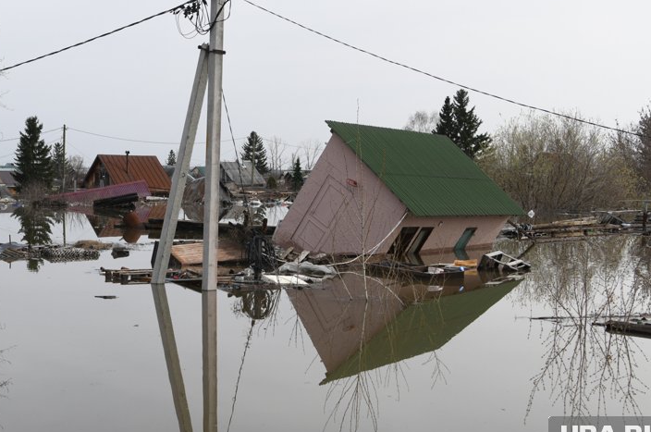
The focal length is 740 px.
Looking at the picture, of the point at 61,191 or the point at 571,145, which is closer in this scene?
the point at 571,145

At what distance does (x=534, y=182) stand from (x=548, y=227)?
16.9 metres

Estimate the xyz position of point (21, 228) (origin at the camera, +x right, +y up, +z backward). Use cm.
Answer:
(-1359, -58, -3323)

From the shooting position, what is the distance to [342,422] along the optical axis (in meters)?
7.08

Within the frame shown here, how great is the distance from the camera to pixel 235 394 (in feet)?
25.7

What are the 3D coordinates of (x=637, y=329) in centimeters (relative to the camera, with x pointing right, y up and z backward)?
(477, -174, -1140)

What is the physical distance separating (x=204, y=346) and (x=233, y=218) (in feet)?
111

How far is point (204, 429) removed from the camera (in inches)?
262

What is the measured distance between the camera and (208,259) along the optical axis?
45.7 feet

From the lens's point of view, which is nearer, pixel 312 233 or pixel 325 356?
pixel 325 356

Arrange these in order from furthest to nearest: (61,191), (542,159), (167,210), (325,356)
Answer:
(61,191) > (542,159) > (167,210) > (325,356)

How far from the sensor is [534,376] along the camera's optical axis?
29.5 ft

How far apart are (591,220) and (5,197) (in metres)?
52.4

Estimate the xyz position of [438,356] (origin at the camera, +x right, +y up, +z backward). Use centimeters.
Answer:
(151, -188, -993)

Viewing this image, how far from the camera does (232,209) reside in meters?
57.0

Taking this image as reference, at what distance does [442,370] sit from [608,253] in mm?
19169

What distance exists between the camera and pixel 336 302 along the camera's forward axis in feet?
45.8

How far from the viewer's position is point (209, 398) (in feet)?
25.0

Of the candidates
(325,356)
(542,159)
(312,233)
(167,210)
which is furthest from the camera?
(542,159)

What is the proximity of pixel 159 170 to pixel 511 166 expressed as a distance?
34.5 metres

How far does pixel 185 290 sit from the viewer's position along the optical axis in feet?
48.8

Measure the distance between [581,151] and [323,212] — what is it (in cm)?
3637

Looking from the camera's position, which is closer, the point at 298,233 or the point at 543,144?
the point at 298,233
